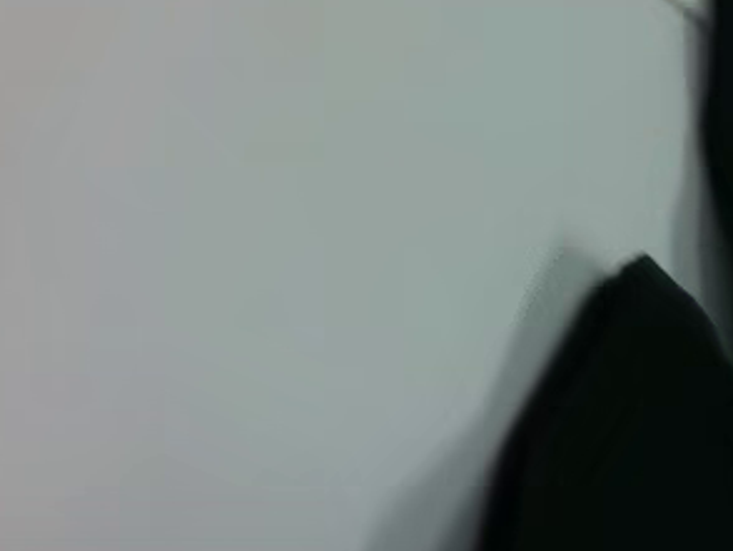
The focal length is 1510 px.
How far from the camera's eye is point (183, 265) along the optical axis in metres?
0.216

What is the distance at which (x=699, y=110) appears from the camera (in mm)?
318

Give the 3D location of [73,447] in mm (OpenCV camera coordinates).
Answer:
(-36, 21, 191)

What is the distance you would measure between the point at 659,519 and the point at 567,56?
0.099 meters

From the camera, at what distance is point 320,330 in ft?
0.737

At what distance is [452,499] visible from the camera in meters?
0.223

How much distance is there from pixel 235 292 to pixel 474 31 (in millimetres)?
90

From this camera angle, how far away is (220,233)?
0.223m

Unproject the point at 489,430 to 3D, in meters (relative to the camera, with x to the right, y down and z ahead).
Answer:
(0.019, 0.024, 0.235)

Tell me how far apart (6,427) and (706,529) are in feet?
0.395

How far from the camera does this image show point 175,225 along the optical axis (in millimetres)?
218

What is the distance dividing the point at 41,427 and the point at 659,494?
0.349ft

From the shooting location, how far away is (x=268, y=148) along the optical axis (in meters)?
0.237

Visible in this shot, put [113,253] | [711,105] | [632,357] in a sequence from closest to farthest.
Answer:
[113,253] → [632,357] → [711,105]

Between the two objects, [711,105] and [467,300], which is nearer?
[467,300]

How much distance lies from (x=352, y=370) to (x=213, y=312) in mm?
23

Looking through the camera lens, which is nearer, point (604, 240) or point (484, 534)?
point (484, 534)

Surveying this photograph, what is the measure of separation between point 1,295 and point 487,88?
4.42 inches

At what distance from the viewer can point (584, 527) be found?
233mm

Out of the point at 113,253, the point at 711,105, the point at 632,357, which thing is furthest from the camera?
the point at 711,105

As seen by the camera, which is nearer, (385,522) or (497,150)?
(385,522)

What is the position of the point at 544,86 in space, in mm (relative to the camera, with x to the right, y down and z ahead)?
(34, -36, 288)

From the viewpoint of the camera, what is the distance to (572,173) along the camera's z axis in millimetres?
280
